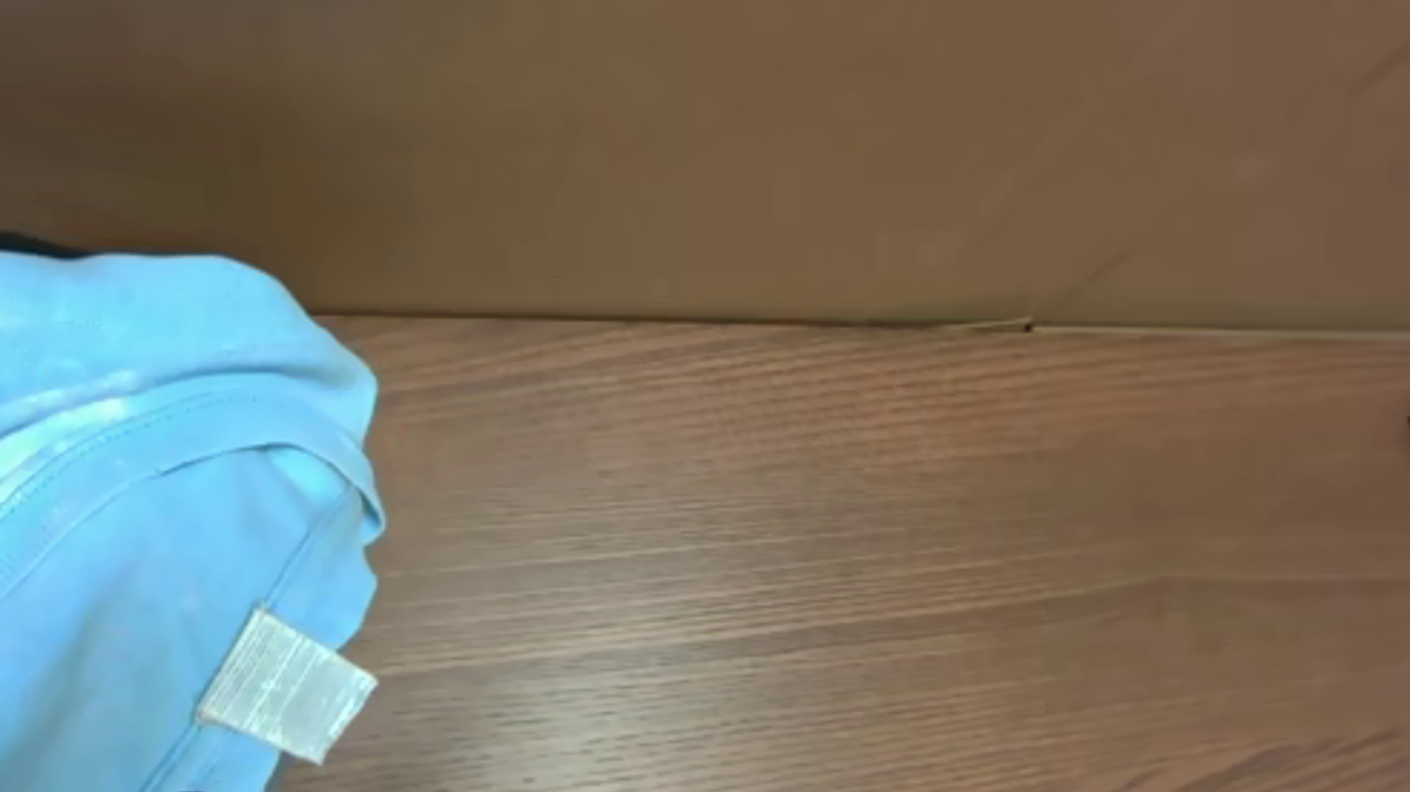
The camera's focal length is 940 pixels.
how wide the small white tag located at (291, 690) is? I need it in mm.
About 26 mm.
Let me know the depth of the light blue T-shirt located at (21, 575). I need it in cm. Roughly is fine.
About 21 cm.
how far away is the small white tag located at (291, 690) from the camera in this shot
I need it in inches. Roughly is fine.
About 9 in.
